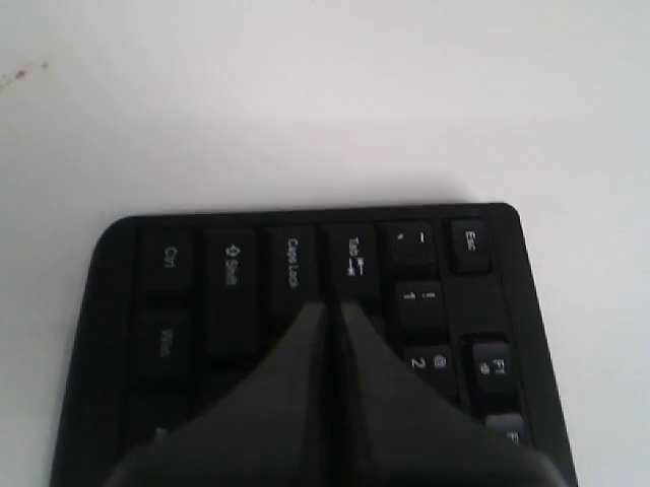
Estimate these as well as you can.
distance, fingertips to the keyboard at <193, 294>: 2 in
